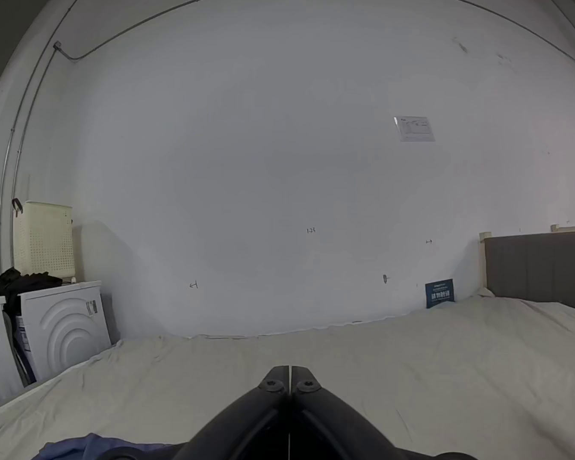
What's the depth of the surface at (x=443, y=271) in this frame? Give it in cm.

111.1cm.

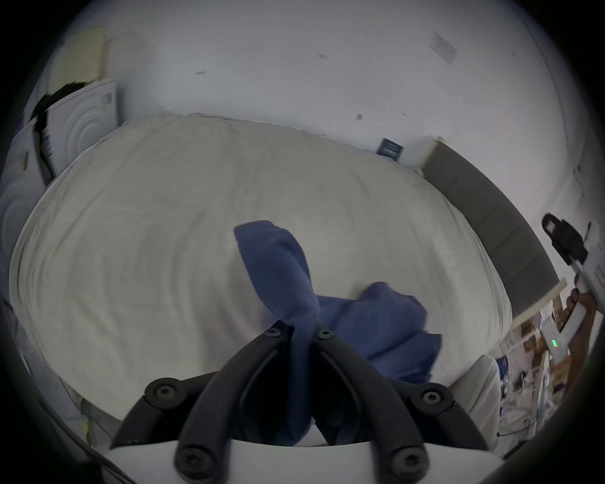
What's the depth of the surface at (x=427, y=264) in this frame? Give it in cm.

41.0cm.

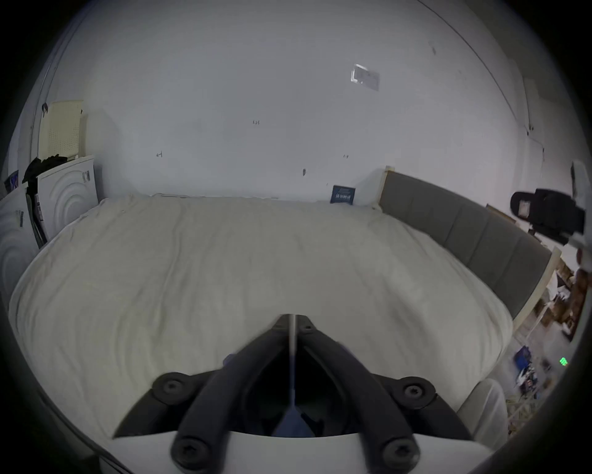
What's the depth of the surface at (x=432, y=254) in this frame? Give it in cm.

60.2cm.

